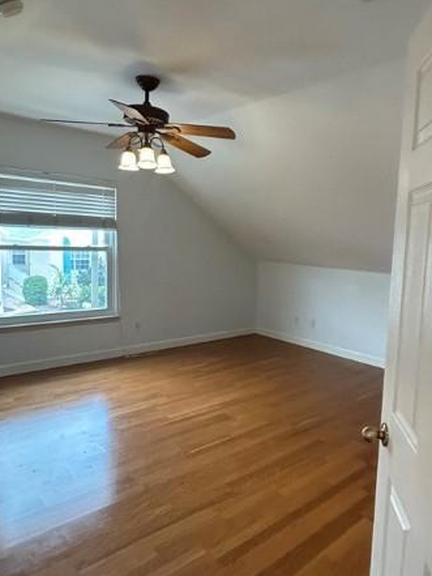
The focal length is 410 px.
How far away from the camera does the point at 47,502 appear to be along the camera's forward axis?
2.39 m

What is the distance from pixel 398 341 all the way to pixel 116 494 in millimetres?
1982

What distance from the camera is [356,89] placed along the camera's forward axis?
8.15ft

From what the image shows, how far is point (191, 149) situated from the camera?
3.04 m

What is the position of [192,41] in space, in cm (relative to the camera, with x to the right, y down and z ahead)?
(-11, -135, 226)

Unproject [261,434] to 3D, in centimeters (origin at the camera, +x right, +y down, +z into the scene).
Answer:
(37, 110, 304)

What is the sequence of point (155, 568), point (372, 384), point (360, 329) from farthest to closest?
point (360, 329) > point (372, 384) > point (155, 568)

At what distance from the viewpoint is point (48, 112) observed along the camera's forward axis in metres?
3.88

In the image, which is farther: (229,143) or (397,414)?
(229,143)

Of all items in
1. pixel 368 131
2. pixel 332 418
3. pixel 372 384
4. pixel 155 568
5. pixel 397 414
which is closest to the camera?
pixel 397 414

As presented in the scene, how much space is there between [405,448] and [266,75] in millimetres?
2435

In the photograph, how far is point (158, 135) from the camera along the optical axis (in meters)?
2.92

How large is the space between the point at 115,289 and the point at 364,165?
3132 millimetres

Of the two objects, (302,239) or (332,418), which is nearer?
(332,418)

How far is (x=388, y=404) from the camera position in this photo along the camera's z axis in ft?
3.71

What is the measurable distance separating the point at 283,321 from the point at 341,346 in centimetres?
106

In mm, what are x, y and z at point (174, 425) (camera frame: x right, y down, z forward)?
(-290, 1066, 3247)

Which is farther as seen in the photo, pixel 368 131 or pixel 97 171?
pixel 97 171

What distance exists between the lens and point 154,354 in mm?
5174

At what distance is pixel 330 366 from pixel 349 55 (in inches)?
133

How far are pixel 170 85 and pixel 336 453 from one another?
2853mm

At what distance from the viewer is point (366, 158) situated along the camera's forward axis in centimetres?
299

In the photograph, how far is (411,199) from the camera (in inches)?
39.5
